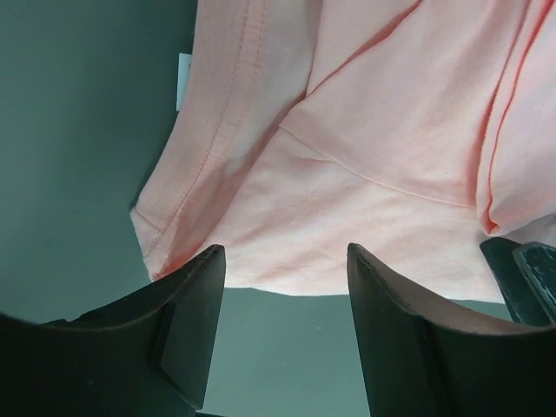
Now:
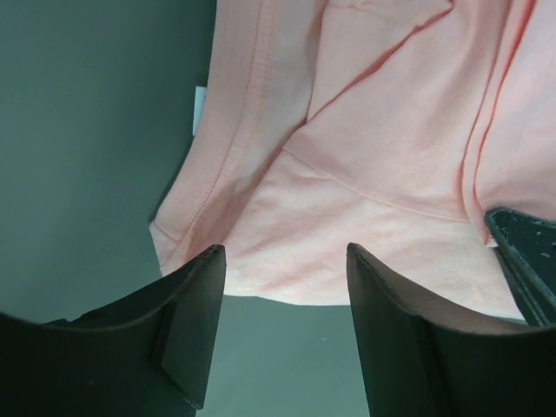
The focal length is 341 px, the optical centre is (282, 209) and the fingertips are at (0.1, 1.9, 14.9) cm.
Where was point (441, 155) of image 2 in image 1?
[451, 135]
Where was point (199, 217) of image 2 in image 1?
[185, 203]
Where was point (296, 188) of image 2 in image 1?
[294, 170]
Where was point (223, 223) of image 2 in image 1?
[213, 209]
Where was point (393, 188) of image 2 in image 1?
[398, 171]
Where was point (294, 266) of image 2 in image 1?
[290, 255]
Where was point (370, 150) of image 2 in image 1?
[375, 129]
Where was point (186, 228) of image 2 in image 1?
[171, 216]
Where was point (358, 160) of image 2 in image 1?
[362, 139]
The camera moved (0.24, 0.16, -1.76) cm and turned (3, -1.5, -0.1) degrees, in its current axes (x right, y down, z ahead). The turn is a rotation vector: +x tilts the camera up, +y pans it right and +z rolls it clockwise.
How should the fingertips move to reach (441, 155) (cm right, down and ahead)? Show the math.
In image 1: (451, 135)
Lens distortion: small
Without the rotation = (451, 135) rotated by (-3, 1.5, 0.1) degrees = (461, 153)
Parallax in x = 461 - 441 = 20 px
Pixels from centre = 461 - 282 = 179 px
Depth = (focal length * move right - pixels from centre * move ahead) / parallax = (341 * 0.24 - 179 * (-1.76)) / 20 = (81.84 - (-315.04)) / 20 = 396.88 / 20 = 19.8 cm
Right of the camera = (x - centre x) * depth / focal length = (441 - 282) * 19.8 / 341 = 9.2 cm
Down from the camera = (y - centre y) * depth / focal length = (155 - 209) * 19.8 / 341 = -3.1 cm
From the fingertips = (right, down, depth) - fingertips = (9.2, -3.1, 19.8) - (0.1, 1.9, 14.9) = (9.1, -5.0, 4.9) cm
Is that point where the fingertips would close? no
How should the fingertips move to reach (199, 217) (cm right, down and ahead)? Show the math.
In image 1: (185, 203)
Lens distortion: small
Without the rotation = (185, 203) rotated by (-3, 1.5, 0.1) degrees = (195, 221)
Parallax in x = 195 - 199 = -4 px, too small to triangulate
Depth ~ 19.2 cm
Right of the camera = (x - centre x) * depth / focal length = (199 - 282) * 19.2 / 341 = -4.7 cm
Down from the camera = (y - centre y) * depth / focal length = (217 - 209) * 19.2 / 341 = 0.5 cm
From the fingertips = (right, down, depth) - fingertips = (-4.7, 0.5, 19.2) - (0.1, 1.9, 14.9) = (-4.8, -1.4, 4.3) cm
Is that point where the fingertips would close? no
